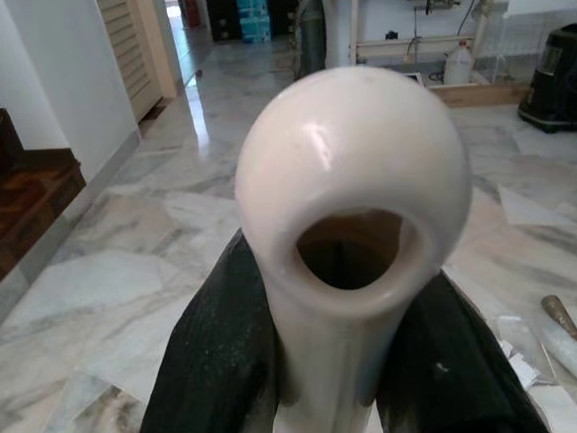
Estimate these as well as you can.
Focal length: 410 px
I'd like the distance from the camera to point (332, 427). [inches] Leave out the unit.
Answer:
3.1
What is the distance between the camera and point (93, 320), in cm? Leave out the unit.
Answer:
114.1
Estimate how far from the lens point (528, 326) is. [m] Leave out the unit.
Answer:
0.999
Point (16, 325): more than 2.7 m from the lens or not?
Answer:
Nope
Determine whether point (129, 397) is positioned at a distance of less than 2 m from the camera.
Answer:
Yep
